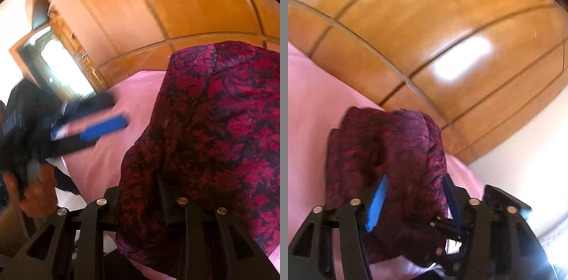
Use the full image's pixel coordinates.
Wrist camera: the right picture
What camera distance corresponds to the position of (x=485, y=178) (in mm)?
1288

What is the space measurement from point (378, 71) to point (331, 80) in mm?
196

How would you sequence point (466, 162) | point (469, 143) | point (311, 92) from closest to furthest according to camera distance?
point (311, 92), point (469, 143), point (466, 162)

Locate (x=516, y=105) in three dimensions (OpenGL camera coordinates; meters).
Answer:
(0.699, 0.273, -0.847)

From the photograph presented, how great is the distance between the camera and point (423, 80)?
0.532 m

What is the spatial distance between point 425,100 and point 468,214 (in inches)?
23.60

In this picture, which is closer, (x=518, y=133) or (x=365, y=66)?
(x=365, y=66)

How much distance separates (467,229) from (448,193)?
35 millimetres

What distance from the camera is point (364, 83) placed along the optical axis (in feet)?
1.475

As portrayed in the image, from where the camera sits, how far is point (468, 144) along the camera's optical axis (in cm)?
106.1

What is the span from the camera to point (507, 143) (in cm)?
123.9

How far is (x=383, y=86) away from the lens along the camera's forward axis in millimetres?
492

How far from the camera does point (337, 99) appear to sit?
0.897 ft

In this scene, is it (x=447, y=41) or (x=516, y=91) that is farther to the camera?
(x=516, y=91)

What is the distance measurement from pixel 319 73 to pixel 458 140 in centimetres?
91.5

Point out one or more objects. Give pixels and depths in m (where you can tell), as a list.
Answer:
- wooden wall (437, 49): 0.441 m
- small cloth (392, 172)

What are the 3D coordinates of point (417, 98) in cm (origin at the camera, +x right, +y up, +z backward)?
(-4.7, 19.3, -59.6)

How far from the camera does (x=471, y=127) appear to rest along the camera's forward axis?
900mm
